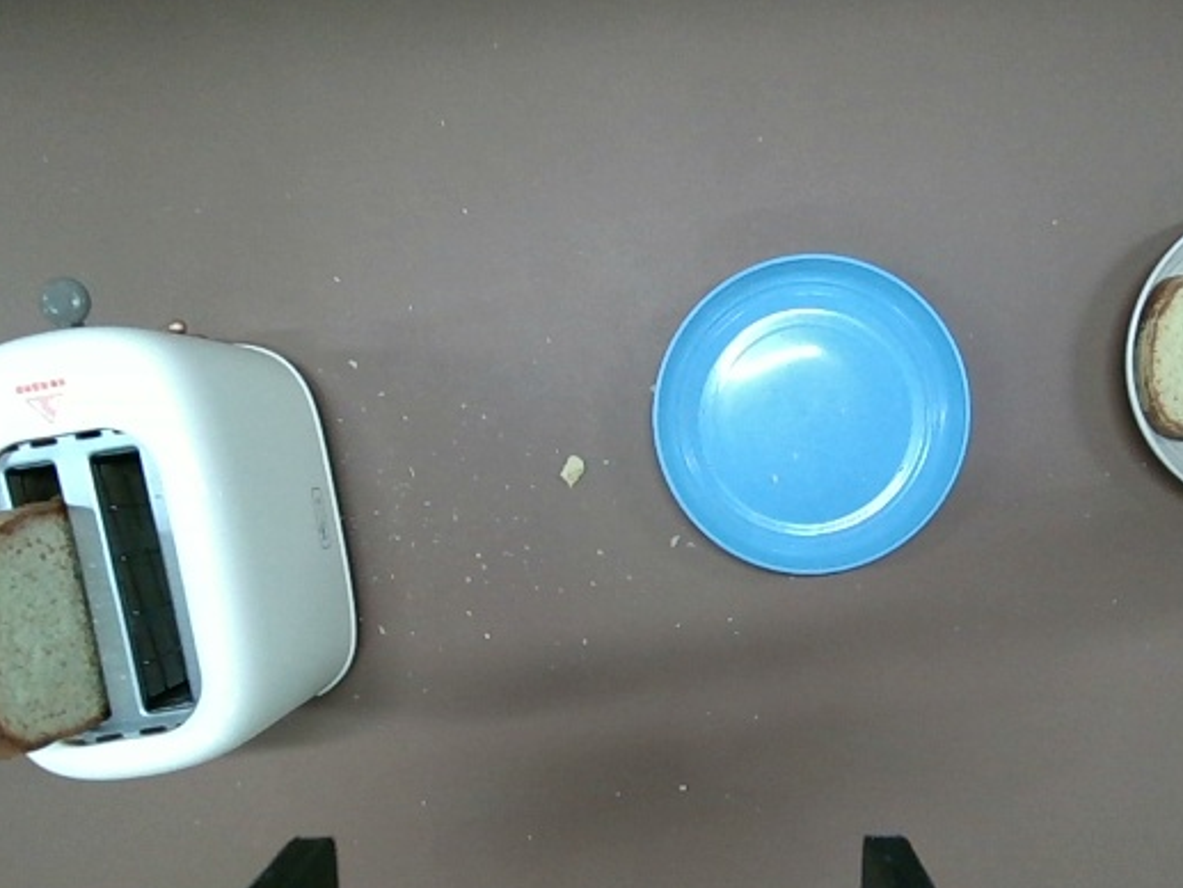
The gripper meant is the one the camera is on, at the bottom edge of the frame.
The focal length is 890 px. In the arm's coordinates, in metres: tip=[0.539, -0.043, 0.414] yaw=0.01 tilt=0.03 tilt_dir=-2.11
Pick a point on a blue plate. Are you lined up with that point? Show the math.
Blue plate: at (813, 408)
Spot straight below the gripper: (655, 540)
Gap right in the picture ≈ 0.103 m
Gap up in the picture ≈ 0.085 m
Picture right, in the arm's axes = (cos(yaw), sin(yaw)) = (cos(0.01), sin(0.01)) = (1.000, 0.010)
Picture up, in the arm's axes = (-sin(yaw), cos(yaw)) = (-0.010, 1.000)
Move = gap right × picture right + gap up × picture up = 0.103 × (1.000, 0.010) + 0.085 × (-0.010, 1.000) = (0.102, 0.086) m
Goal = tip + move = (0.539, -0.043) + (0.102, 0.086) = (0.641, 0.043) m
Length of the move = √(0.102² + 0.086²) = 0.133 m
Lined up (within 0.02 m)? 0.133 ≥ 0.02, so no
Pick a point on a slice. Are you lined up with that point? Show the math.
Slice: at (8, 648)
Spot straight below the gripper: (655, 540)
Gap right in the picture ≈ -0.276 m
Gap up in the picture ≈ -0.014 m
Picture right, in the arm's axes = (cos(yaw), sin(yaw)) = (cos(0.01), sin(0.01)) = (1.000, 0.010)
Picture up, in the arm's axes = (-sin(yaw), cos(yaw)) = (-0.010, 1.000)
Move = gap right × picture right + gap up × picture up = -0.276 × (1.000, 0.010) + (-0.014) × (-0.010, 1.000) = (-0.276, -0.017) m
Goal = tip + move = (0.539, -0.043) + (-0.276, -0.017) = (0.263, -0.060) m
Length of the move = √((-0.276)² + (-0.017)²) = 0.277 m
Lined up (within 0.02 m)? 0.277 ≥ 0.02, so no
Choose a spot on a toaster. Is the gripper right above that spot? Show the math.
Toaster: at (181, 442)
Spot straight below the gripper: (655, 540)
Gap right in the picture ≈ -0.221 m
Gap up in the picture ≈ 0.073 m
Picture right, in the arm's axes = (cos(yaw), sin(yaw)) = (cos(0.01), sin(0.01)) = (1.000, 0.010)
Picture up, in the arm's axes = (-sin(yaw), cos(yaw)) = (-0.010, 1.000)
Move = gap right × picture right + gap up × picture up = -0.221 × (1.000, 0.010) + 0.073 × (-0.010, 1.000) = (-0.222, 0.071) m
Goal = tip + move = (0.539, -0.043) + (-0.222, 0.071) = (0.317, 0.028) m
Length of the move = √((-0.222)² + 0.071²) = 0.233 m
Lined up (within 0.02 m)? 0.233 ≥ 0.02, so no
